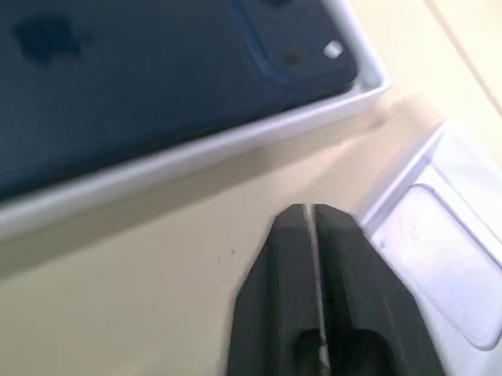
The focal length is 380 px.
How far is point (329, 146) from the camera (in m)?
0.16
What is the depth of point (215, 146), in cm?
13.2
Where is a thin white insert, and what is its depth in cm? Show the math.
Position in the image: (471, 278)
Edge pixels: (394, 211), (501, 328)
Size in the image = √((501 - 394)² + (328 - 211)²) = 159 px
Physical size ≈ 7.2 cm
Depth = focal length · physical size / size in the image = 380 · 7.2 / 159 = 17.2 cm
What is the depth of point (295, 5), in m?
0.17
